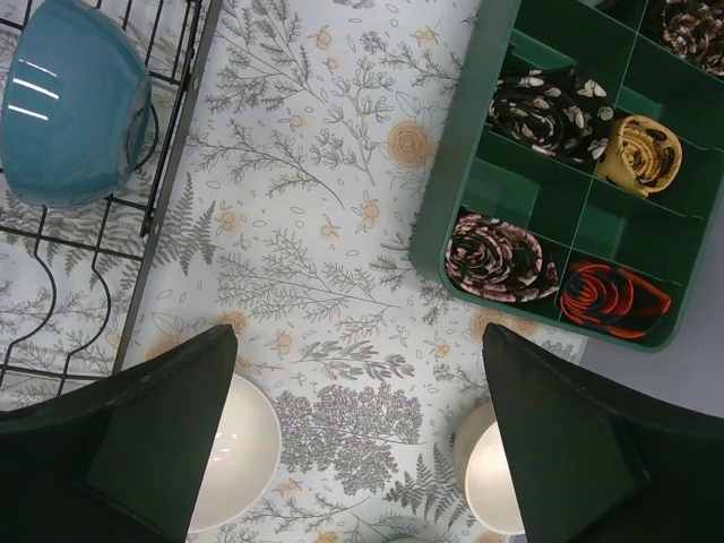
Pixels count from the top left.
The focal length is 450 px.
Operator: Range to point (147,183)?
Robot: 12.9 inches.
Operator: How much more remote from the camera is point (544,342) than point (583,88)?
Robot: 4.3 inches.
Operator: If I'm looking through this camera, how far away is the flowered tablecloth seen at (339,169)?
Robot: 14.4 inches.
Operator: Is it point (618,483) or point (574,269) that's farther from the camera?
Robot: Point (574,269).
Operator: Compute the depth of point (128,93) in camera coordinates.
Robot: 9.3 inches.
